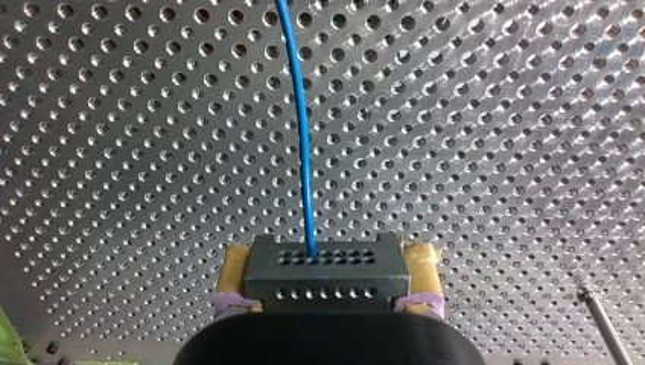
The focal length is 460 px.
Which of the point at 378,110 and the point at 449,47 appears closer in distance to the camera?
the point at 449,47

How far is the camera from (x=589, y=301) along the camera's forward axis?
0.413m

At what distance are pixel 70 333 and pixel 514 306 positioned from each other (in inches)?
17.46

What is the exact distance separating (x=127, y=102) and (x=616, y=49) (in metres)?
0.310

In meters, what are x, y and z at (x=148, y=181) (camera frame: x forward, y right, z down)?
(0.347, -0.133, -0.010)

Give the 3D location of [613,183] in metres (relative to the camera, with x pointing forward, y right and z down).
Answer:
(0.337, 0.212, -0.009)

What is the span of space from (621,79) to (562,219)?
0.117 meters

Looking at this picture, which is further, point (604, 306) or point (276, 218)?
point (604, 306)

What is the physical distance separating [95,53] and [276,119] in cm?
11.8

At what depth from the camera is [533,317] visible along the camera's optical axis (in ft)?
1.437

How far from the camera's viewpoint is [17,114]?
0.313 m

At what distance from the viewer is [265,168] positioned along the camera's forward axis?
0.337 meters

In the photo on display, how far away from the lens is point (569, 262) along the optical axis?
0.389 meters

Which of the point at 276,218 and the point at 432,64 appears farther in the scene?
the point at 276,218

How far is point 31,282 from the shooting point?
424 millimetres

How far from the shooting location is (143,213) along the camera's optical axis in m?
0.367

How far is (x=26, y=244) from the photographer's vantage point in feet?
1.291

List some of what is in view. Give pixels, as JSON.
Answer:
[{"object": "connector", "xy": [323, 266]}]
